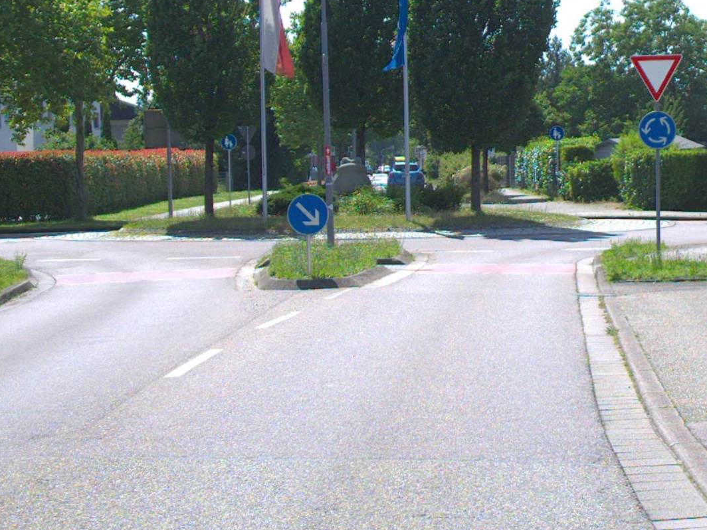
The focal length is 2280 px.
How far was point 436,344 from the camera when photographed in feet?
69.9

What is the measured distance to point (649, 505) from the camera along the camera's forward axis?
1082 centimetres

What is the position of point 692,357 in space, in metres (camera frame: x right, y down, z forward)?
(2.89, 0.79, 19.36)

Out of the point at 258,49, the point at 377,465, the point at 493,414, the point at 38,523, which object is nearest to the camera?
the point at 38,523

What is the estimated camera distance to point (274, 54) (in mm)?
59834

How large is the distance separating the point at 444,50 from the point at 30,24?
1361 centimetres

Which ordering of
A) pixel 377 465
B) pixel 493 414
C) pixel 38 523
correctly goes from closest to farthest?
pixel 38 523
pixel 377 465
pixel 493 414

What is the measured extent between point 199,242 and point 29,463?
40.5m

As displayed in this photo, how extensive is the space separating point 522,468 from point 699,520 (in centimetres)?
188

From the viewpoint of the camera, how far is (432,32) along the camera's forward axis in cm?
5777

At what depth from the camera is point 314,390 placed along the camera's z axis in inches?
643

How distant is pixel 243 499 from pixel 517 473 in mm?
1765

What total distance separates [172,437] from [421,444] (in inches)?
57.7

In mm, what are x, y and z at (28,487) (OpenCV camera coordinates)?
(-1584, 1079, 11193)

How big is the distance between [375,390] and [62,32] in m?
52.3

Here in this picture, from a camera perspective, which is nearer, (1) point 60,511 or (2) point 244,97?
(1) point 60,511

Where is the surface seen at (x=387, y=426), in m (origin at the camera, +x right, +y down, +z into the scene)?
(0.21, 0.99, 13.98)

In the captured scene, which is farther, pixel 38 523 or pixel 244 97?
pixel 244 97

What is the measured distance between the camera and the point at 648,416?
14.8 meters

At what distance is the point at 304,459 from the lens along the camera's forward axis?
40.5 ft

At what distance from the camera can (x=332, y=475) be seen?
457 inches

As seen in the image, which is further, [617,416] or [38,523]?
[617,416]

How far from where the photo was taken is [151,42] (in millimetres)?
72451
